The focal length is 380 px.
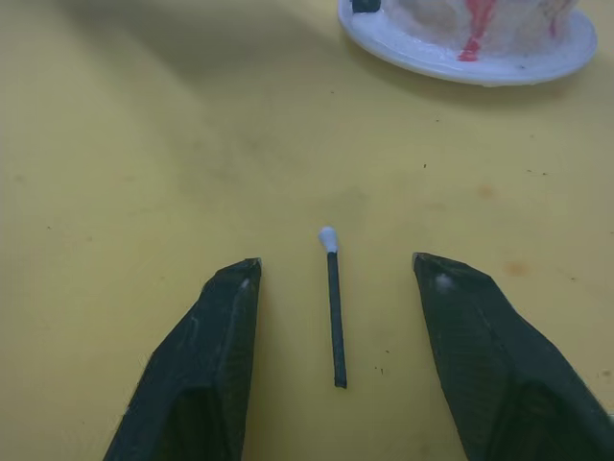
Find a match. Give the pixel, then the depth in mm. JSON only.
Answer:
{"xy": [335, 305], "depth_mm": 94}

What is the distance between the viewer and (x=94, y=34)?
0.181 meters

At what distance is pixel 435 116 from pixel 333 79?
47mm

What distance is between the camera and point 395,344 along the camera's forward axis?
9.4 cm

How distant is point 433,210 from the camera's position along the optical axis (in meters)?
0.120

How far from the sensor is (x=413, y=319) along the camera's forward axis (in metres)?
0.098

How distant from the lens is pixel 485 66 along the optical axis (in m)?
0.149

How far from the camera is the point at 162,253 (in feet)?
0.360

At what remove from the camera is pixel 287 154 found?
13.5 centimetres

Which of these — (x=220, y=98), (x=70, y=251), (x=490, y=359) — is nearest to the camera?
(x=490, y=359)

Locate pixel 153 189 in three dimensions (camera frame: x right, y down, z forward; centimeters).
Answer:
(-5.1, -1.2, 12.4)

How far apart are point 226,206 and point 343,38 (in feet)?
0.382

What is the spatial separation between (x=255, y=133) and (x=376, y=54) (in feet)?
0.215

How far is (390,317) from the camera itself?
0.099m

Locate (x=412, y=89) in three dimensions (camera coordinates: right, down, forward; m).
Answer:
(0.044, -0.058, 0.159)

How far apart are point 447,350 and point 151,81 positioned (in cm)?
15.2

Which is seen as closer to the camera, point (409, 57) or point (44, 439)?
point (44, 439)

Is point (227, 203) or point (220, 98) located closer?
point (227, 203)
